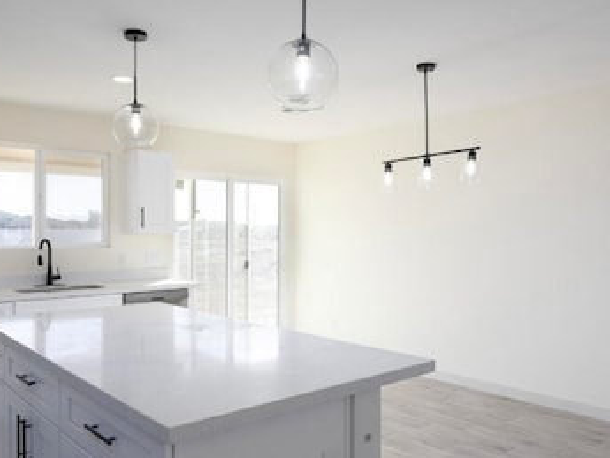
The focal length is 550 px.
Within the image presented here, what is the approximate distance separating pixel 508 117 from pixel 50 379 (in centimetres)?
422

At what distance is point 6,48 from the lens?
337 centimetres

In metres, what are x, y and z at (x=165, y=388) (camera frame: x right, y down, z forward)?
(-0.42, 0.47, 1.62)

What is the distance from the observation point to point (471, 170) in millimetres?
3762

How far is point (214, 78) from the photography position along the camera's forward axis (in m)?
4.06

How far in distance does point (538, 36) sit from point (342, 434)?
264 centimetres

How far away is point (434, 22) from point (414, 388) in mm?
3324

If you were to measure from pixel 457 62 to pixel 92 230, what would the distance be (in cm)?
358

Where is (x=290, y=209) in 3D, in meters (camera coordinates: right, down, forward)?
(-0.19, -0.24, 6.96)

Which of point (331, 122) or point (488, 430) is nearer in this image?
point (488, 430)

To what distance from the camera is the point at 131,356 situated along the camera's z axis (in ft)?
6.66

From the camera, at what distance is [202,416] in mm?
1374

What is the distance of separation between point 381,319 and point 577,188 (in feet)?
7.71

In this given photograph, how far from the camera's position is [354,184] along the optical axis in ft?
20.5

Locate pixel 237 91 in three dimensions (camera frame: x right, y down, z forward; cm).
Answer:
(-54, -109, 442)

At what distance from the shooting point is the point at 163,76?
400 centimetres

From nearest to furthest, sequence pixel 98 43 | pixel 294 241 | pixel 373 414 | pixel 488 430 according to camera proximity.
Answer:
1. pixel 373 414
2. pixel 98 43
3. pixel 488 430
4. pixel 294 241

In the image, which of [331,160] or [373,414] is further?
[331,160]

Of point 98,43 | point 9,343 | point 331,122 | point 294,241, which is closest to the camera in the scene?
point 9,343

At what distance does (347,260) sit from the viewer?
6319 mm

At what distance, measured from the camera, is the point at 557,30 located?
320 cm

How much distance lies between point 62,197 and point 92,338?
3147 mm

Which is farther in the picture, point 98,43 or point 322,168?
point 322,168
